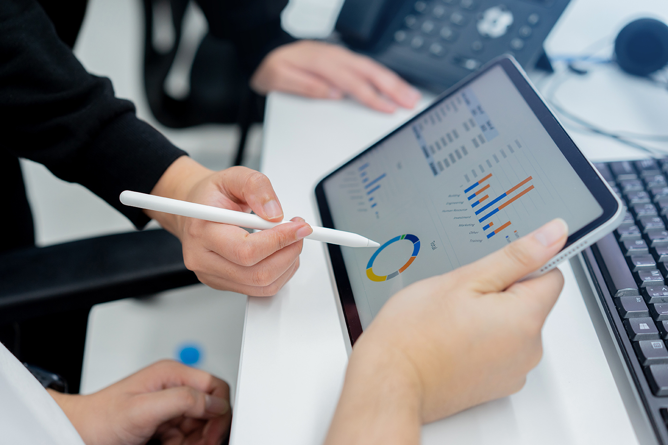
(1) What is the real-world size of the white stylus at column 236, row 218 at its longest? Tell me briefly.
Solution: Best guess, 16.2cm.
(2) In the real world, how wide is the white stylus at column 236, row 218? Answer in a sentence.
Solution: That'd be about 0.8cm.
